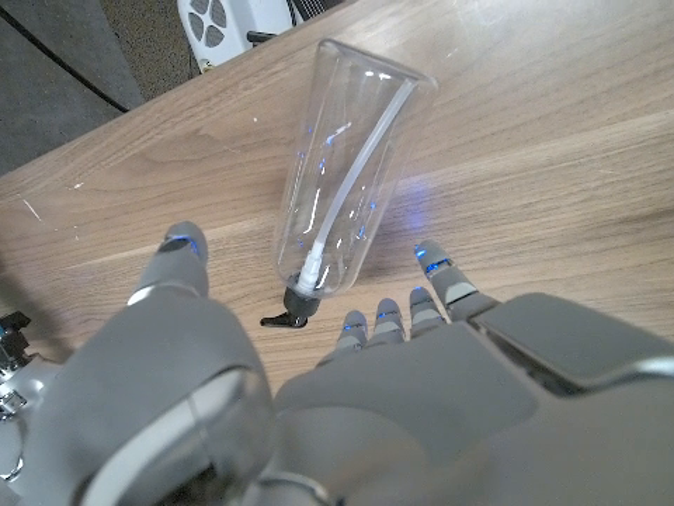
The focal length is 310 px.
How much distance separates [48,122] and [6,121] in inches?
3.58

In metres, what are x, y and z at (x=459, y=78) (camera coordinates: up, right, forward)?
(0.099, 0.075, 0.205)

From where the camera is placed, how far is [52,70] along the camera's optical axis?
0.780 metres

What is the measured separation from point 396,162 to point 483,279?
0.113 metres

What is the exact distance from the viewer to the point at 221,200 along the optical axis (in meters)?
0.274

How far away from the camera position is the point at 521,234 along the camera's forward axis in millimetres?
240

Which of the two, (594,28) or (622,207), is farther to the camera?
(622,207)

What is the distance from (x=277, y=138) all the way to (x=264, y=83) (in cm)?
3.5

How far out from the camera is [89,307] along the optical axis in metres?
0.379

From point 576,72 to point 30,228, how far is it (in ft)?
1.711

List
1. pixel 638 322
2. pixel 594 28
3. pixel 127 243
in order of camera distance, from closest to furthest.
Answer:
pixel 594 28 → pixel 638 322 → pixel 127 243

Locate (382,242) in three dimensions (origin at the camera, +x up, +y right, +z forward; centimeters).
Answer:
(0.7, 3.6, 26.3)

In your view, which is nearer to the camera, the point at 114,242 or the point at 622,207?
the point at 622,207

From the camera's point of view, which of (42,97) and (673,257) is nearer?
(673,257)

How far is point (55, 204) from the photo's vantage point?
0.314 m

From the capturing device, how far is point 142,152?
0.268 m

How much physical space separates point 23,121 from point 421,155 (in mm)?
988

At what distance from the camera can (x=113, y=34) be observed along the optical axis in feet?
3.183

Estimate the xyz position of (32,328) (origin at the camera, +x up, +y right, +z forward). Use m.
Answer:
(-0.105, -0.463, 0.430)

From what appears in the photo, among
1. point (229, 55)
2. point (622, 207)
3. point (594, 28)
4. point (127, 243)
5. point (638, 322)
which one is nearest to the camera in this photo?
point (594, 28)

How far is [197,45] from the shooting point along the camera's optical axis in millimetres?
679

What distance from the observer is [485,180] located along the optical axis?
228 mm

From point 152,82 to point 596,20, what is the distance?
1.196 m
